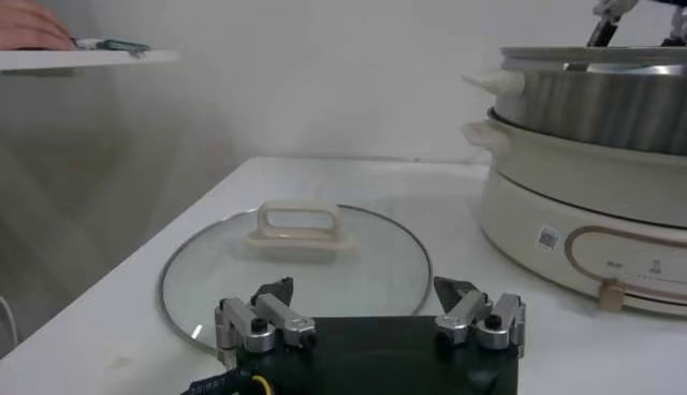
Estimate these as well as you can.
Query: At what distance from the camera does the surface at (100, 326) appear (millimetres)?
Result: about 305 mm
Query: Checking: how far is the surface at (50, 286) from my camera right now (millimetres)?
Result: about 1057 mm
Query: What distance is there between the surface at (100, 326) and the surface at (402, 59) (millimetres)?
Result: about 621 mm
Query: How far into the scene is the surface at (582, 60), counting from the camera (millimetres)?
Result: about 283 mm
